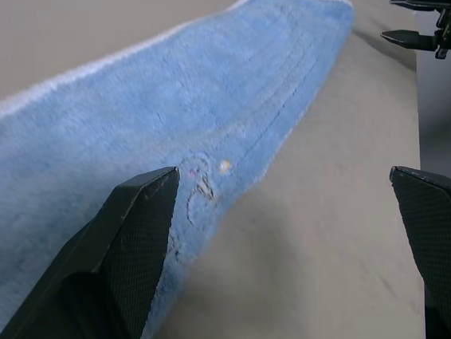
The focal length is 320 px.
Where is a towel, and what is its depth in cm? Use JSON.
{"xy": [205, 99], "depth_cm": 19.8}
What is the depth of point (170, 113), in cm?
17.9
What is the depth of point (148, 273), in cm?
7.6
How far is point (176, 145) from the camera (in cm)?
16.3
